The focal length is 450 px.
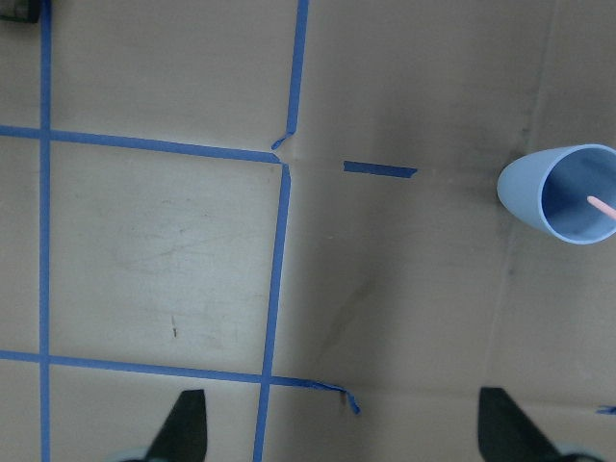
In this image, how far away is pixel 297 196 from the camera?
1.480ft

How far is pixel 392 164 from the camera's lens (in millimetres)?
446

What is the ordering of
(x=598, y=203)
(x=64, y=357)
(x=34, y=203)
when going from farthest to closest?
1. (x=64, y=357)
2. (x=34, y=203)
3. (x=598, y=203)

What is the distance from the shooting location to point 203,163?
44.4 centimetres

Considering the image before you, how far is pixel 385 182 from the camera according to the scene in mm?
449

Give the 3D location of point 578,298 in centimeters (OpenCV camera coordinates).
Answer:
(28.5, 7.3, 47.4)

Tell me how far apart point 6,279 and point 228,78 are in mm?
312

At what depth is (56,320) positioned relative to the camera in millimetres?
471

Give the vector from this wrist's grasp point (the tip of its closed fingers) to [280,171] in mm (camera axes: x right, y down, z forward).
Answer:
(-43, -117, 286)

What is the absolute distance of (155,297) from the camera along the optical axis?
46.8cm

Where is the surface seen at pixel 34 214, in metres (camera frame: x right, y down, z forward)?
(-0.282, -0.017, 0.451)

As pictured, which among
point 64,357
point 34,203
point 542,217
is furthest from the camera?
point 64,357

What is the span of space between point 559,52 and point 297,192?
287mm

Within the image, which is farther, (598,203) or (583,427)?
(583,427)

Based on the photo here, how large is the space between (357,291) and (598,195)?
0.779 ft

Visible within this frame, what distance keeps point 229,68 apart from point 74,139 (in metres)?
0.168

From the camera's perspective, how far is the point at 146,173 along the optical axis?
0.445 m

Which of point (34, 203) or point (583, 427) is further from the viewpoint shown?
point (583, 427)

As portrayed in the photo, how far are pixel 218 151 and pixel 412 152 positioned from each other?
193 mm

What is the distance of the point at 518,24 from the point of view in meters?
0.423

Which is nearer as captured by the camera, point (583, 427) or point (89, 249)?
point (89, 249)

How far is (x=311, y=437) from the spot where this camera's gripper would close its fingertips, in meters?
0.381

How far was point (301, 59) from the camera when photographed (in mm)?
427

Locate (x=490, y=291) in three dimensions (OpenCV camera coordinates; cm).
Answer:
(18.9, 6.4, 47.1)

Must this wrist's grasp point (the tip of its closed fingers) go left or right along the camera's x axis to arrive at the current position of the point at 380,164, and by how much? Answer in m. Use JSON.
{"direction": "right", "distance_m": 0.057}

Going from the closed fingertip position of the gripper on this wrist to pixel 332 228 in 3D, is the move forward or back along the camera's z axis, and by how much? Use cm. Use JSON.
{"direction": "forward", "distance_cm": 29.7}

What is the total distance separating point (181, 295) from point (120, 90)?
8.38 inches
